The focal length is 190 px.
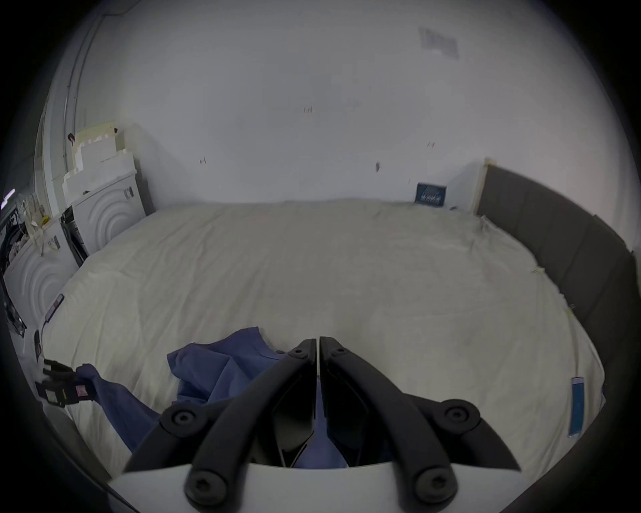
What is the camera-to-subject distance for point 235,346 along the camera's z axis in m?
0.26

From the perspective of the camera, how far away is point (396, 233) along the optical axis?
1.903ft

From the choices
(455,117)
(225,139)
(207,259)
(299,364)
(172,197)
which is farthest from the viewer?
(172,197)

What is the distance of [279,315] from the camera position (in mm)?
330

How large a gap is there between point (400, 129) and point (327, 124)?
0.35 m

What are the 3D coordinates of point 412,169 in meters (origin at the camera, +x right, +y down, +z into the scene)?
(0.456, -0.434, 0.810)

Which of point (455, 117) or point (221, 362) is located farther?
point (455, 117)

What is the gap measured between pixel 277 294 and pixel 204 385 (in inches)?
8.63

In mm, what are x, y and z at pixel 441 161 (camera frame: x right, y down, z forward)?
(612, -481, 757)

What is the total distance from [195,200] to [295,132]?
76.7 centimetres

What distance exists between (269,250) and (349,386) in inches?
18.69

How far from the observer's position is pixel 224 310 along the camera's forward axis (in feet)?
1.09

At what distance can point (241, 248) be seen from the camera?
1.713 feet

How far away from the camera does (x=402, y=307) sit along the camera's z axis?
0.34 metres

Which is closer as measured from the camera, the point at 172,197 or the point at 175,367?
the point at 175,367

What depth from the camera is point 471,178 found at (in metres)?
0.76

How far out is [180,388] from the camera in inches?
7.44

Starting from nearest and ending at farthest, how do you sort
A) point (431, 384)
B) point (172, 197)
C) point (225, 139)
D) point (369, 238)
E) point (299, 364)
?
1. point (299, 364)
2. point (431, 384)
3. point (369, 238)
4. point (225, 139)
5. point (172, 197)

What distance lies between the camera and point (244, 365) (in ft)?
0.78

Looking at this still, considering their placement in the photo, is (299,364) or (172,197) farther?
(172,197)

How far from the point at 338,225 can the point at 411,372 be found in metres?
0.50

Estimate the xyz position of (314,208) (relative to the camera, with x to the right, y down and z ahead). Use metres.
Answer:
(-0.028, -0.203, 0.787)

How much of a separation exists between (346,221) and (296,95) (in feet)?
2.16
